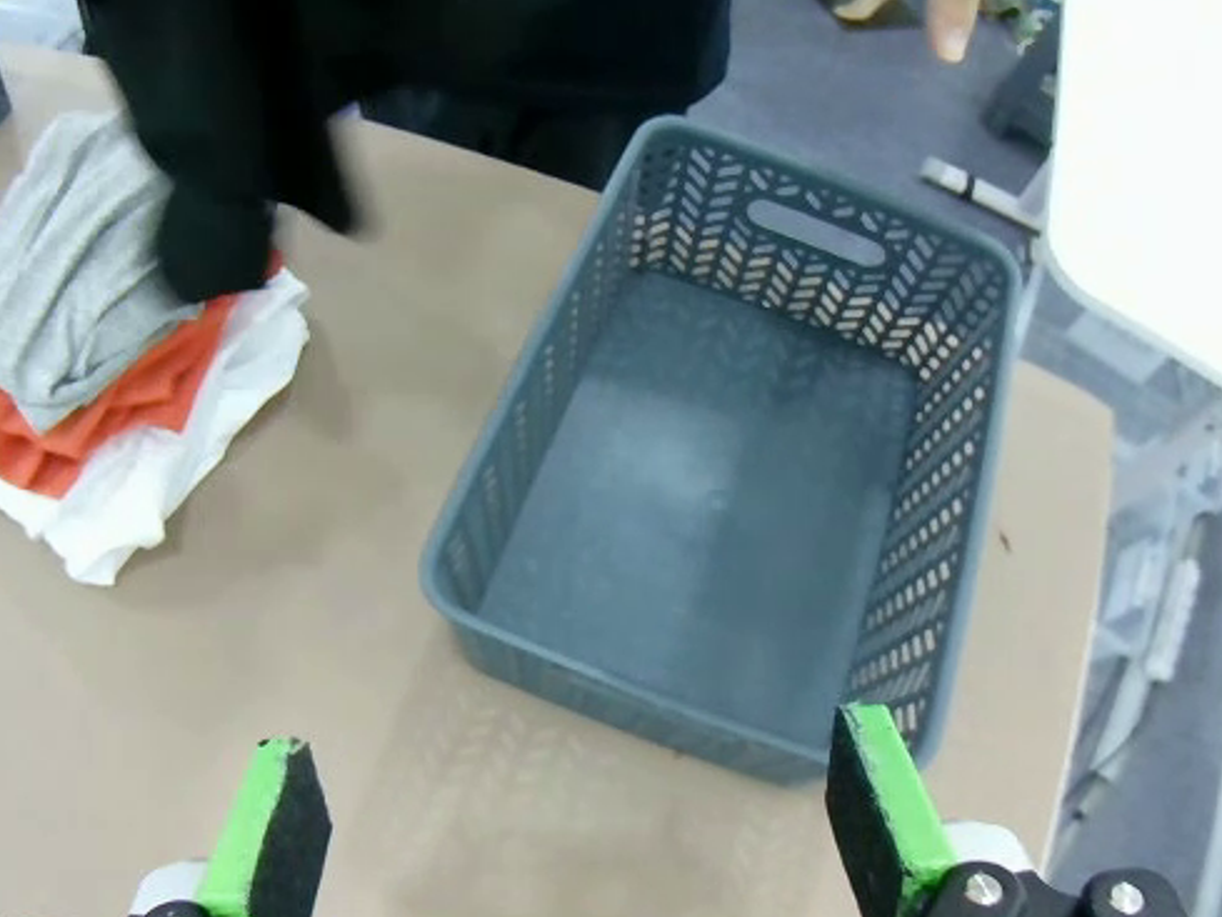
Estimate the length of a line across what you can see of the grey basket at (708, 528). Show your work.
True size ≈ 22.1 cm
Edge pixels: (516, 372), (978, 548)
Size in pixels = √((978 - 516)² + (548 - 372)²) = 494 px
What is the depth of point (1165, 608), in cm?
145.6
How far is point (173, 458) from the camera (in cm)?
44.9
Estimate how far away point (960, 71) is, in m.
2.041
